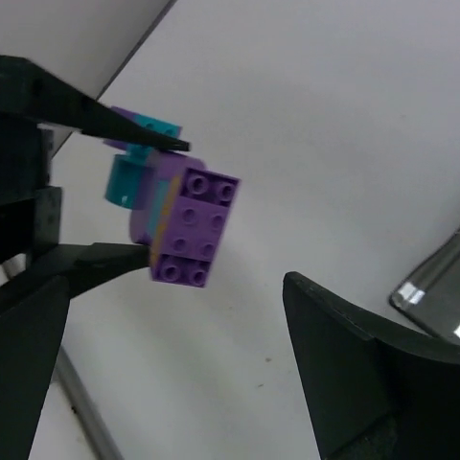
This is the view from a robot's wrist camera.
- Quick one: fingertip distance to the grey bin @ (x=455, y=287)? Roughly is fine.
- 30 cm
